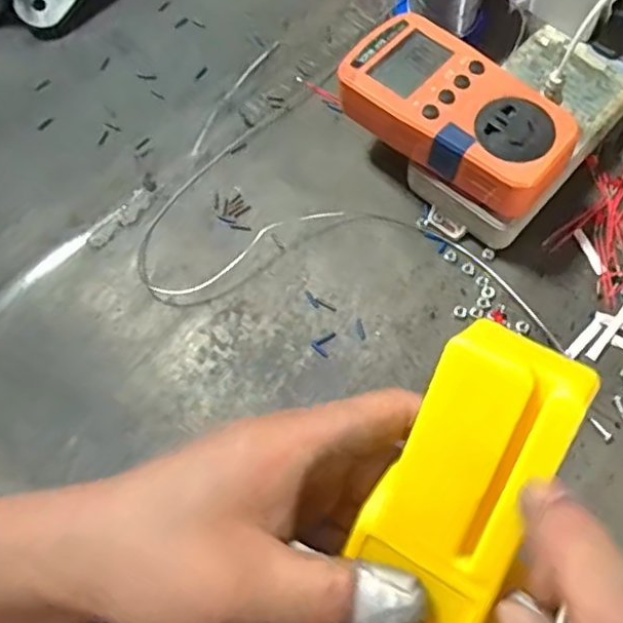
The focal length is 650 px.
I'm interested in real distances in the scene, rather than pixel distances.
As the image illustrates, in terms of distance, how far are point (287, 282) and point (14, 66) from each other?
0.803ft

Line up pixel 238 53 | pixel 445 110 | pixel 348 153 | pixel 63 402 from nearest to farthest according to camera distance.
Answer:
pixel 445 110 < pixel 63 402 < pixel 348 153 < pixel 238 53

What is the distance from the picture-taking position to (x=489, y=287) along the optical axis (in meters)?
0.359

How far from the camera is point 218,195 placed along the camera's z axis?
1.312 feet

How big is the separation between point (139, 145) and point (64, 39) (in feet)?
0.349

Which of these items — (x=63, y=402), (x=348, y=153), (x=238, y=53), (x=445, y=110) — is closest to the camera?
(x=445, y=110)

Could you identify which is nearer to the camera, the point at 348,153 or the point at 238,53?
the point at 348,153

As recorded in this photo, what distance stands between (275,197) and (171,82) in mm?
114

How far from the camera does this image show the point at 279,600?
0.621 feet

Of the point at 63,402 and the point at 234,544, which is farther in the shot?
the point at 63,402

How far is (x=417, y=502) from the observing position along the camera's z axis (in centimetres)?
19.5

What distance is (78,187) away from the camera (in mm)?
414

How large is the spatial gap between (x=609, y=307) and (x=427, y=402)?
0.688 feet

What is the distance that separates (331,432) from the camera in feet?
0.674

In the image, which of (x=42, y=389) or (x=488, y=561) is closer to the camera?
(x=488, y=561)

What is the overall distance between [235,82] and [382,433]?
0.301 m

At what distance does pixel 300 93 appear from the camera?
42.6 centimetres

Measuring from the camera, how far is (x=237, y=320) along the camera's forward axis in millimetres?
367

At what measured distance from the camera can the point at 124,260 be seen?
389 millimetres

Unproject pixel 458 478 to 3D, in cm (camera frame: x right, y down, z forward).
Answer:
(4.3, 4.8, 18.8)

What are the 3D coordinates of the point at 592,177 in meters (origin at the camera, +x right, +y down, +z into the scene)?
(0.175, -0.084, 0.379)

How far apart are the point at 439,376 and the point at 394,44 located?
0.237 m

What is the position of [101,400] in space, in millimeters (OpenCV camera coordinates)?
(-104, 45, 363)
